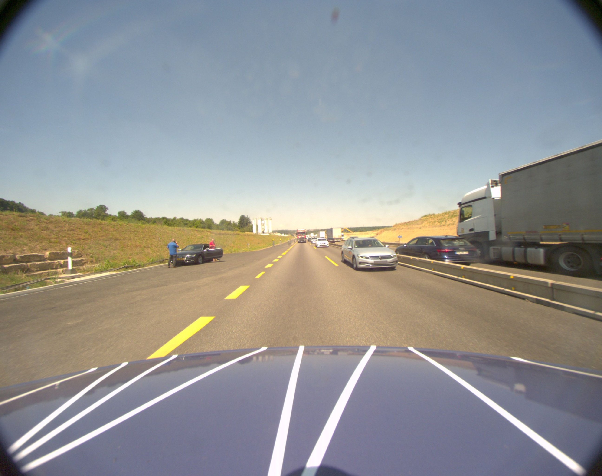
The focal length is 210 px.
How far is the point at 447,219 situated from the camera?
233 ft

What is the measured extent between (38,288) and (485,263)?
54.3ft

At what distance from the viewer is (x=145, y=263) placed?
14.5 meters

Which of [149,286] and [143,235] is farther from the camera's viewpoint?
[143,235]

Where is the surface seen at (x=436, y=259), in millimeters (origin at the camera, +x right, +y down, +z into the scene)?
(5568, 771, 8738)

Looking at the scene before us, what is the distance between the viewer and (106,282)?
9.44 meters

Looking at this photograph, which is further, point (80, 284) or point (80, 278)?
point (80, 278)

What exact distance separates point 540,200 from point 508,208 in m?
1.18

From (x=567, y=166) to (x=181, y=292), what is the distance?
13079mm

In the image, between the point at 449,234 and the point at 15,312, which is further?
the point at 449,234

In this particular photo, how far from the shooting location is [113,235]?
1540cm

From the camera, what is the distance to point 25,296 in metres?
7.17

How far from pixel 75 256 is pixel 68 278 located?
74.5 inches

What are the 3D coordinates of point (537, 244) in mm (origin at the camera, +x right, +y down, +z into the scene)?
(8515, 159, 7659)

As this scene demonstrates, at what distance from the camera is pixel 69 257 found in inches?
441

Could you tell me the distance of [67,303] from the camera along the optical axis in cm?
616

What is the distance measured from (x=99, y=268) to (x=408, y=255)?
1680 centimetres

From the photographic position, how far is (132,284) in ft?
28.6

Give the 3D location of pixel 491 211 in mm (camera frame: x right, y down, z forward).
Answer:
(8466, -1298, 9438)

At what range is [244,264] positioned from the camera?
14102mm

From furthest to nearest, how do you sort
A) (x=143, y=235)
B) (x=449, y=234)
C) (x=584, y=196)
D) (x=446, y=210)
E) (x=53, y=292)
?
(x=446, y=210), (x=449, y=234), (x=143, y=235), (x=53, y=292), (x=584, y=196)

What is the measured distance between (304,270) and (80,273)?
11.6m

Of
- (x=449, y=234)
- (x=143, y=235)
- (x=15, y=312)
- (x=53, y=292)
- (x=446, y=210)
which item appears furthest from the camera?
(x=446, y=210)
